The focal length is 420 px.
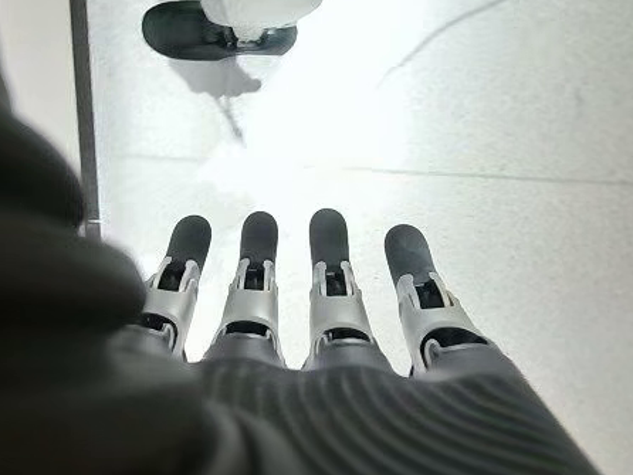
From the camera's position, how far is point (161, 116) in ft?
1.686

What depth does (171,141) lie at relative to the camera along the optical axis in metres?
0.524

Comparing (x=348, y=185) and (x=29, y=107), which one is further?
(x=348, y=185)

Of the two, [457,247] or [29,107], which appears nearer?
[29,107]

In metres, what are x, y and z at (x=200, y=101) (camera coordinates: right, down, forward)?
(-0.146, -0.173, 0.515)

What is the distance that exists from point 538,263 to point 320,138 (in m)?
0.336

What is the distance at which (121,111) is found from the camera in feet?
1.657

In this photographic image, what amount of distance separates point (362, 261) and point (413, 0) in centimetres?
32.8

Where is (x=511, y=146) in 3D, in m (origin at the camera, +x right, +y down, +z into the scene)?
(0.242, -0.115, 0.572)

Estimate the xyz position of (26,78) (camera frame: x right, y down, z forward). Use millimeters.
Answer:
(-268, -148, 356)

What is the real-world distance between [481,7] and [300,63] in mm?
222

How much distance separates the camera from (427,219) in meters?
0.587

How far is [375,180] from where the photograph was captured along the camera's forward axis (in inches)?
22.35

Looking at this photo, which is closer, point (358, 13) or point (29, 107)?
point (29, 107)

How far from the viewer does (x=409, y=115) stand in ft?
1.807

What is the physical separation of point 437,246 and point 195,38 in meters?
0.405

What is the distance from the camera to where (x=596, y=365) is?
2.138 ft

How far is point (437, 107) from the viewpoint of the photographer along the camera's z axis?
0.552m

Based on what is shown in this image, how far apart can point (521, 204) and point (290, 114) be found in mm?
322

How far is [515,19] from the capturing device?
535 mm

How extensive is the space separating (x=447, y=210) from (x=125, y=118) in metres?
0.436
